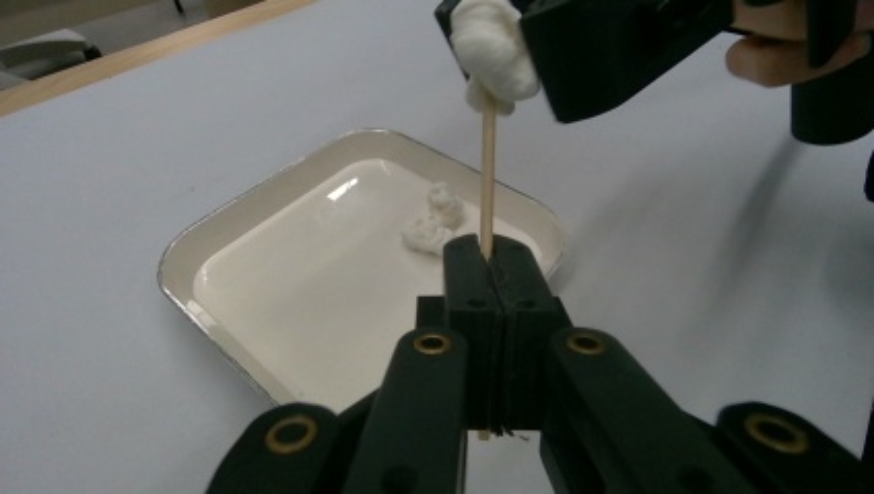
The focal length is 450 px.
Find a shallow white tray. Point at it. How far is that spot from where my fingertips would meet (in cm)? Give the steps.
Where the fingertips would meet: at (477, 272), depth ~ 11.2 cm
Shallow white tray: at (293, 274), depth ~ 21.6 cm
Forward = object depth - fingertip depth = 21.6 - 11.2 = 10.4 cm
Right of the fingertips ~ -7.9 cm
Down from the fingertips ~ 0.7 cm
Straight-line distance = sqrt(forward**2 + right**2 + down**2) = sqrt(10.4**2 + (-7.9)**2 + 0.7**2) = 13.1 cm
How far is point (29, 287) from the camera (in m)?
0.214
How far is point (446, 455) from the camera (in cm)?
4.9
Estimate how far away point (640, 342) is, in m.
0.193
